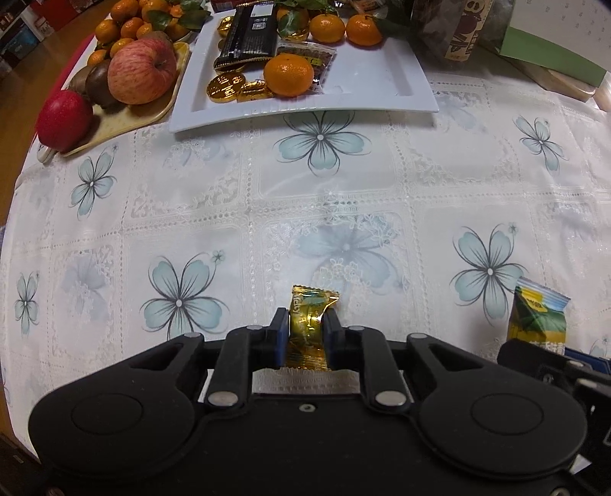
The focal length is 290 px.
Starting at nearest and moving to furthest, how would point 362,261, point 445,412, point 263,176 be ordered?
point 445,412 < point 362,261 < point 263,176

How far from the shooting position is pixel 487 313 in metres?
0.19

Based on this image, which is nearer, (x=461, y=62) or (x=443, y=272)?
(x=443, y=272)

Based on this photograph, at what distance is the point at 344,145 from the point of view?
0.761ft

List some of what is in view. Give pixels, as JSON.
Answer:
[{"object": "wooden floor", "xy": [23, 88]}, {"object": "white lace-patterned cloth", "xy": [237, 198]}]

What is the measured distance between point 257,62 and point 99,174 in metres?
0.21

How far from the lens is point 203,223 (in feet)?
0.73

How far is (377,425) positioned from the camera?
0.05 meters

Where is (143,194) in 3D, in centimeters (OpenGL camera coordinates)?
(-15.6, 5.1, -23.3)

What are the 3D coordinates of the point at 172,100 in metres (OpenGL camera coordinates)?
(-0.143, 0.156, -0.246)

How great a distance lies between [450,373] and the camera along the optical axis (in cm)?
6.6

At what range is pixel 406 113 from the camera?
9.35 inches

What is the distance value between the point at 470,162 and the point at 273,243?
0.19m

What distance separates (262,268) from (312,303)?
0.217 feet

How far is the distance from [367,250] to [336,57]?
0.709 feet

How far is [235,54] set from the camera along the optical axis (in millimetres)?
242

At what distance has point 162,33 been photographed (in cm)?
24.5

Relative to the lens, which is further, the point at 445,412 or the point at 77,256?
the point at 77,256
